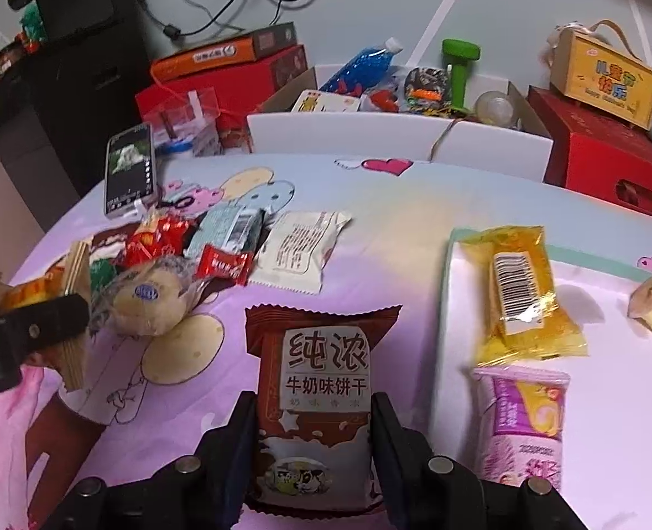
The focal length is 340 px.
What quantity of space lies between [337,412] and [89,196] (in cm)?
53.3

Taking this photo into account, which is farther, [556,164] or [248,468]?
[556,164]

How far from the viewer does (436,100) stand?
0.54 meters

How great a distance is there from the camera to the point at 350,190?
0.34m

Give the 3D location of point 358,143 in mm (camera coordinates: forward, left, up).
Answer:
(428, -44, 161)

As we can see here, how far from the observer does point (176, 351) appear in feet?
0.74

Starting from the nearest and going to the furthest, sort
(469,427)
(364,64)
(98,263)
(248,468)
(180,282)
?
(248,468) → (469,427) → (180,282) → (98,263) → (364,64)

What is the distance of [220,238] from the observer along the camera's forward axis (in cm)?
27.5

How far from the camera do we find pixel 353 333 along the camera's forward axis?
0.12m

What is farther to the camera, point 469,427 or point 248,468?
point 469,427

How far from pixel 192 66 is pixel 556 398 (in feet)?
2.30

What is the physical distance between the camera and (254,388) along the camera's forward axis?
202mm

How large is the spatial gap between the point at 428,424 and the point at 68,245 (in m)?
0.44

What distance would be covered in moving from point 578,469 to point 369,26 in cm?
75.0

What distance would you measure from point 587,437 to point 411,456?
16.7cm

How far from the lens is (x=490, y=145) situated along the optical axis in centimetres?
37.4

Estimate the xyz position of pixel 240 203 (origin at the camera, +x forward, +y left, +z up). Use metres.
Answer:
(0.350, 0.089, 0.067)

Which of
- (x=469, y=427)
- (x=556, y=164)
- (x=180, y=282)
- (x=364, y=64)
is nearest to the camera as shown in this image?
(x=469, y=427)

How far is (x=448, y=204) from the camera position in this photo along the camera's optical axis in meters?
0.32

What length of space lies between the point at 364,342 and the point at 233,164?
36.3 centimetres

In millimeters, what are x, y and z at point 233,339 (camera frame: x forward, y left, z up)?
(230, 66, -52)

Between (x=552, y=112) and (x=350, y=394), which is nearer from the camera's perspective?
(x=350, y=394)

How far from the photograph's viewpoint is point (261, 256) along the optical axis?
27.5 centimetres
